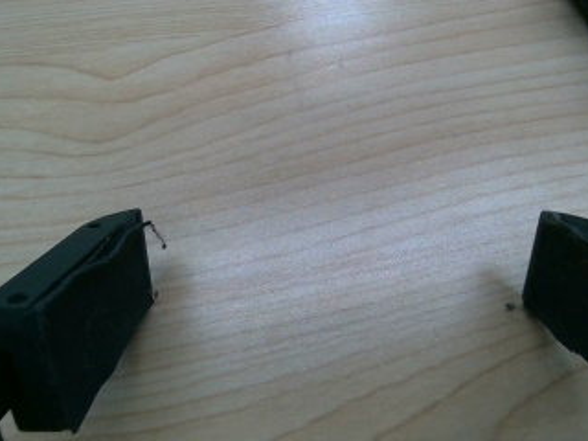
Of point (357, 92) and point (515, 357), the shallower in depth is point (515, 357).
Looking through the camera, point (359, 76) is about 0.128 m away.
The depth of point (456, 333) is 0.094 m.
Looking through the camera, point (539, 52) is about 0.131 m away.
In this image, the depth of point (539, 45) is roughly 0.133 m.
Point (539, 45) lies at a distance from point (495, 74) of about 0.022 m.
Point (495, 74) has a depth from the camera of 0.127 m.
